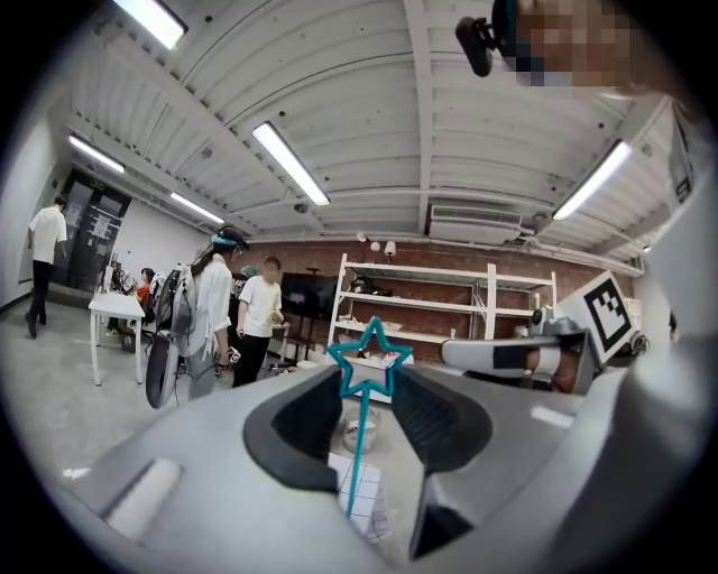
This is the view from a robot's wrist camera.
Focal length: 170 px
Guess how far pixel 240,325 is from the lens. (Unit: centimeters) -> About 149.3 cm
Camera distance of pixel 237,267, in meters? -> About 4.141 m
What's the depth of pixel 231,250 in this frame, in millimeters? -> About 958 mm
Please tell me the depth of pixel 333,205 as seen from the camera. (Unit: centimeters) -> About 278.1 cm
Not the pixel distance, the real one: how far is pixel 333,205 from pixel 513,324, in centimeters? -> About 357.0 cm
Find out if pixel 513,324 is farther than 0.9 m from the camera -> Yes
